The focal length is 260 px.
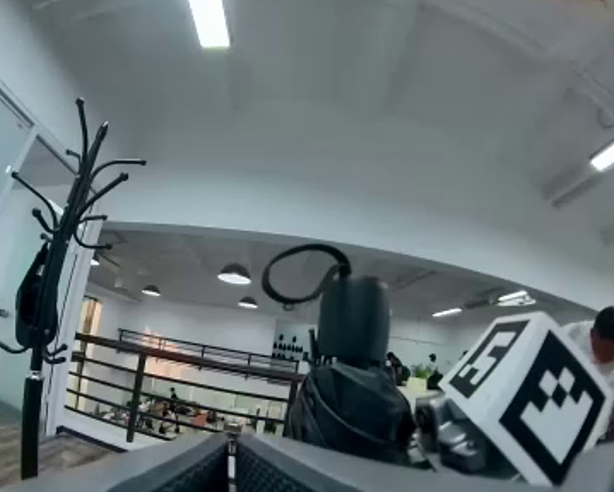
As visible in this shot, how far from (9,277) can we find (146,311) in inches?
88.15

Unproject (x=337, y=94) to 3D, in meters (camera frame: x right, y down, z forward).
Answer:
(0.367, -1.523, 2.608)

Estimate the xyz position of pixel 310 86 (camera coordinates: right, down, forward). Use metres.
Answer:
(0.104, -1.582, 2.516)

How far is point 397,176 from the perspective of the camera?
2.648 metres

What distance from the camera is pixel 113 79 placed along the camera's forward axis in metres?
1.943

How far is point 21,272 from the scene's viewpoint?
161.8 centimetres

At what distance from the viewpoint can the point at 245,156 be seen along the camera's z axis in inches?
97.48

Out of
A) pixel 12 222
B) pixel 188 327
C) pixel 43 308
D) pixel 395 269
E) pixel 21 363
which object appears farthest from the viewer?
pixel 395 269

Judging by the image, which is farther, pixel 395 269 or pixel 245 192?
pixel 395 269

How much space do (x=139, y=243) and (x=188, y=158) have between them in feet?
6.500

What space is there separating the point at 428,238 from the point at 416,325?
252.4 centimetres

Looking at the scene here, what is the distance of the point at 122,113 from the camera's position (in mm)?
2188

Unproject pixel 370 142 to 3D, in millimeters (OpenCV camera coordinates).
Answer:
(662, -1046, 2713)

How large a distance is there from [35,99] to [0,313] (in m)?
2.158

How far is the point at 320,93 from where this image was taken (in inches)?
101.68

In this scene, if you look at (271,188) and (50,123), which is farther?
(271,188)

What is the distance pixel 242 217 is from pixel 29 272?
187.4cm

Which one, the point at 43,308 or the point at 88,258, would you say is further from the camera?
the point at 88,258

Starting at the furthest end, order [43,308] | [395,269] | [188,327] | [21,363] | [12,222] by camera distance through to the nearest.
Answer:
[395,269]
[188,327]
[12,222]
[21,363]
[43,308]

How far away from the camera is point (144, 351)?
1.879m

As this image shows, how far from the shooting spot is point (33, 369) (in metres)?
0.344

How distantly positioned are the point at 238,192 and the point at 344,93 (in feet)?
4.849

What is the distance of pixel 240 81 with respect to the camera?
2.381 meters
